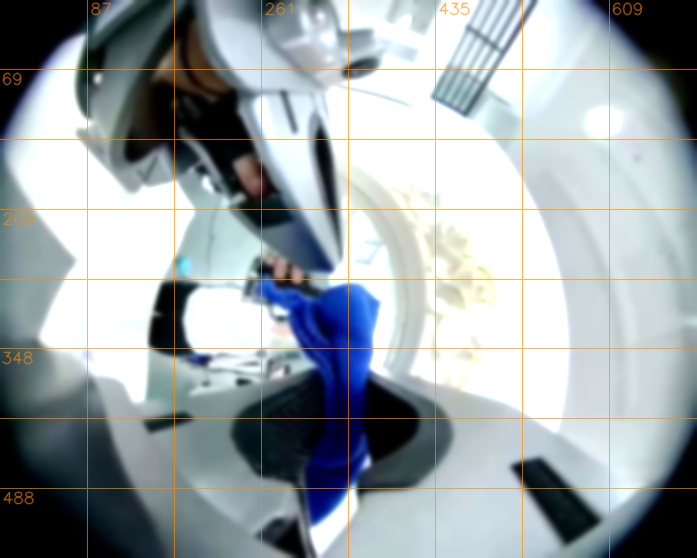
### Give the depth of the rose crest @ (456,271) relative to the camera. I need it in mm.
129 millimetres

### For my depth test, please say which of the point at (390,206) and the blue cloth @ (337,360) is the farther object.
the point at (390,206)

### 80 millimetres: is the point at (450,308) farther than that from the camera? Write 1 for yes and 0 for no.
1

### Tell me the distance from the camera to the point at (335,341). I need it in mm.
92 millimetres

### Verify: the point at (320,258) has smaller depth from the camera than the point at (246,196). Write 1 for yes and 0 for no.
0

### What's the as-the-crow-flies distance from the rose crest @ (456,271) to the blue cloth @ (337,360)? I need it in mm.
121 millimetres

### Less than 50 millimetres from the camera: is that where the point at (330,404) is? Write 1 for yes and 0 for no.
0

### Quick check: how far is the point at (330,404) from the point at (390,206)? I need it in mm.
198 millimetres

